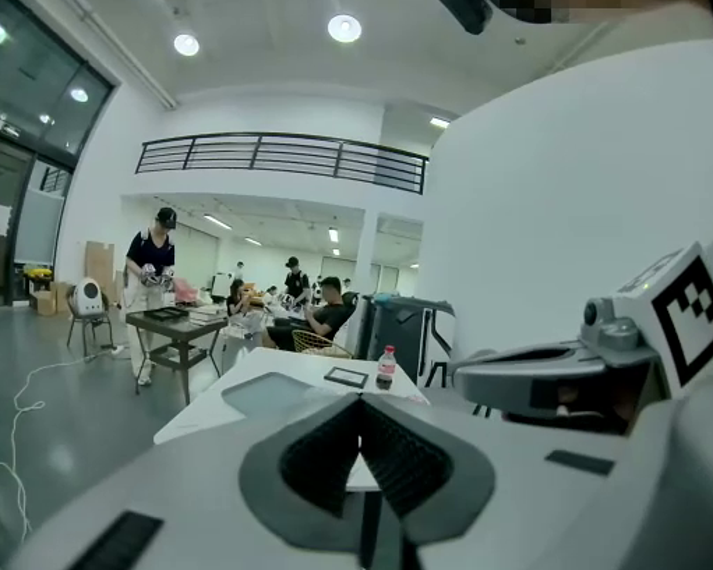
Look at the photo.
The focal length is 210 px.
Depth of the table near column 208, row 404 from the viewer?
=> 1.4 feet
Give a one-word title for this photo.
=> Workshop
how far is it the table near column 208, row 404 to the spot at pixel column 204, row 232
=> 24.6 feet
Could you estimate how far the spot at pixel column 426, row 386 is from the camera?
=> 4.8 feet
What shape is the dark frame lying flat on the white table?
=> It is rectangular.
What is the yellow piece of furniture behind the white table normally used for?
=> Sitting on
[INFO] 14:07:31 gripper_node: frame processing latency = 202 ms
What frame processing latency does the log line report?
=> The log line reports a frame processing latency of 202 ms.
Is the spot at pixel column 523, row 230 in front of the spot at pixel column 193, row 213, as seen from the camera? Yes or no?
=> Yes
